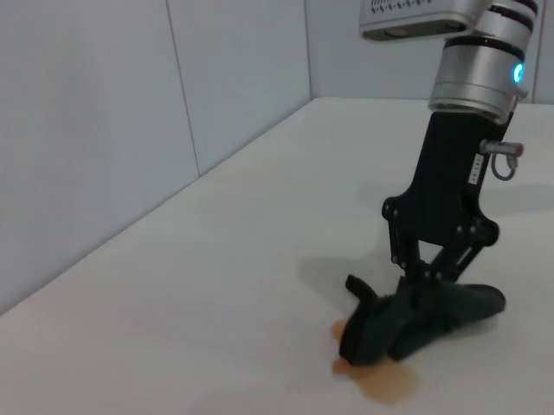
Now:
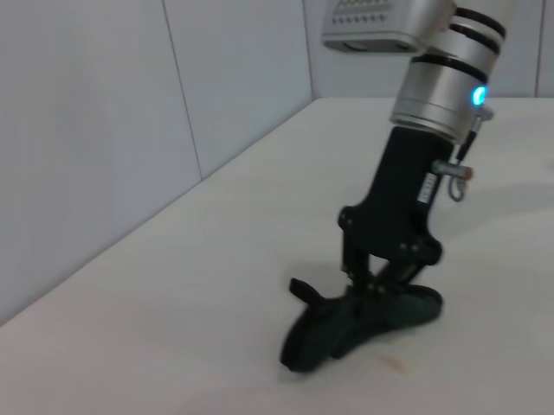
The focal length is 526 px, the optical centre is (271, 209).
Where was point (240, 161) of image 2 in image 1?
[238, 158]
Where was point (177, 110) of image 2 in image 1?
[176, 106]
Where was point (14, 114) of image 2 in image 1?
[14, 106]
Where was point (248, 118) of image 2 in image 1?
[246, 116]
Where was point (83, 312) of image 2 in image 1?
[79, 307]
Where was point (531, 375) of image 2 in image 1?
[525, 379]
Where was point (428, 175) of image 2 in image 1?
moved
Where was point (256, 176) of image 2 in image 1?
[254, 174]
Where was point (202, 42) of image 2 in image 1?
[204, 39]
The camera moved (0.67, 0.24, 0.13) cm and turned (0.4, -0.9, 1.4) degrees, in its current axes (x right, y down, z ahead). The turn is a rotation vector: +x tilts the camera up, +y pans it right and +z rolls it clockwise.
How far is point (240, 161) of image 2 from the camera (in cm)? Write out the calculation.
Same point in image 1: (238, 158)
Lens distortion: small
Corrected for the turn = (238, 158) rotated by (-0.4, 0.9, -1.4) degrees = (245, 162)
Disparity in x = 245 − 240 = 5 px, too small to triangulate
Depth ≈ 79.0 cm
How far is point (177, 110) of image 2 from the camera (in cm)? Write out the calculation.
Same point in image 1: (176, 106)
Lens distortion: small
Corrected for the turn = (176, 106) rotated by (-0.4, 0.9, -1.4) degrees = (182, 112)
Disparity in x = 182 − 177 = 5 px, too small to triangulate
Depth ≈ 66.7 cm
